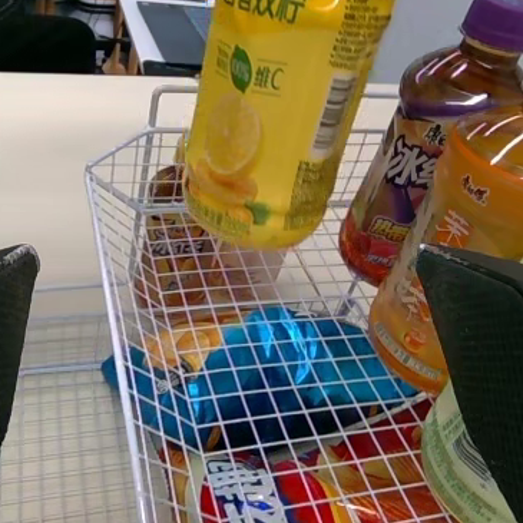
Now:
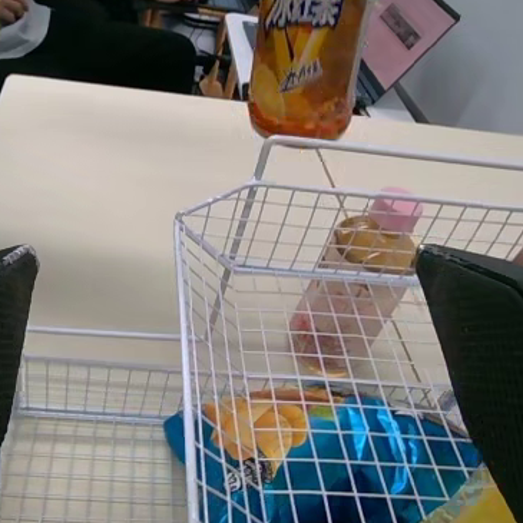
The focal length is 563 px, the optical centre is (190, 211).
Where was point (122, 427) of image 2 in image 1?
[63, 376]
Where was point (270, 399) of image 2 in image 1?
[188, 326]
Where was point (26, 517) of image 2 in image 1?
out of view
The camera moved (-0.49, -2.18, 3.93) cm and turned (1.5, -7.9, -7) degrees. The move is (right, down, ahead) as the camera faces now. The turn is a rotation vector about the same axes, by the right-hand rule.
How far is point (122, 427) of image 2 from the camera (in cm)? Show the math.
In image 1: (63, 376)
Lens distortion: small
Without the rotation = (63, 376) rotated by (-1.5, 7.9, 7) degrees = (122, 376)
Shift in y = 376 − 427 = -51 px
Pixels from centre = 376 − 211 = 165 px
Depth = (focal length × move down − pixels from centre × move ahead) ÷ shift = (563 × (-2.18) − 165 × 3.93) ÷ (-51) = (-1227.34 − 648.45) ÷ (-51) = -1875.79 ÷ (-51) = 36.8 cm
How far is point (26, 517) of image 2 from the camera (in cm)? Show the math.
In image 1: out of view, so can't triangulate
Depth ≈ 31.4 cm
